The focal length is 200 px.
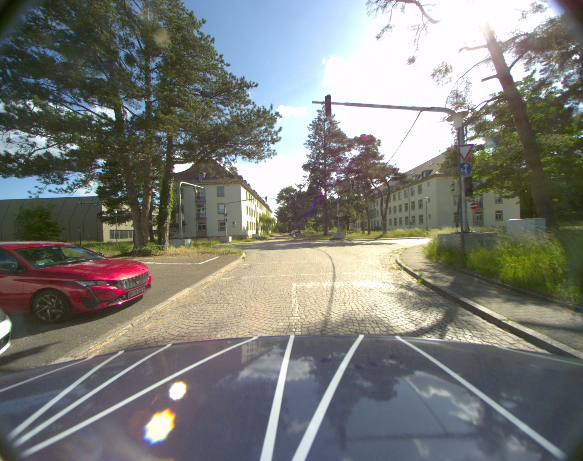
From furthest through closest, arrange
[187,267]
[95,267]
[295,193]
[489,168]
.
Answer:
1. [295,193]
2. [489,168]
3. [187,267]
4. [95,267]

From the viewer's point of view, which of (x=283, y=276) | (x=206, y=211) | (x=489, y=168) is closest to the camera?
(x=283, y=276)

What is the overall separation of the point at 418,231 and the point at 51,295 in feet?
114

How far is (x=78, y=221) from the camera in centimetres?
4185

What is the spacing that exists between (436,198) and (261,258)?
145 feet

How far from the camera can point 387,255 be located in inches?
491

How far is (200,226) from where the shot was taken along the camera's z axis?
43.9 meters

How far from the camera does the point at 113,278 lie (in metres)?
4.30

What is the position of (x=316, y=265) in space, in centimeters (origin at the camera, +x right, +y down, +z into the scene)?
(108, 148, 915)

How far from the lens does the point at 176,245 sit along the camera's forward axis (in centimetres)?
1786

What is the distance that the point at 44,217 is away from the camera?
2976cm

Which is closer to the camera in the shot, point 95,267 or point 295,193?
point 95,267

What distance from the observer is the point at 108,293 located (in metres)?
4.02

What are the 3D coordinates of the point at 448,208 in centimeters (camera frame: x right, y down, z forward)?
(3196, -499, 4186)

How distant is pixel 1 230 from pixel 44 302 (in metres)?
67.1

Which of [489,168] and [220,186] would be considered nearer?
[489,168]

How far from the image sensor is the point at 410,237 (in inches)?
1103

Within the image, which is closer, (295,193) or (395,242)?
(395,242)

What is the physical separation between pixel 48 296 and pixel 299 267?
7.06 meters

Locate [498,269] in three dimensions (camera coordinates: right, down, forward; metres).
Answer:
(5.41, 0.96, 5.37)

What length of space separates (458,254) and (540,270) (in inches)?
129

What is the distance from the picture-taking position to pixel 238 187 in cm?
4180

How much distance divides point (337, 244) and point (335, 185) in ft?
43.9
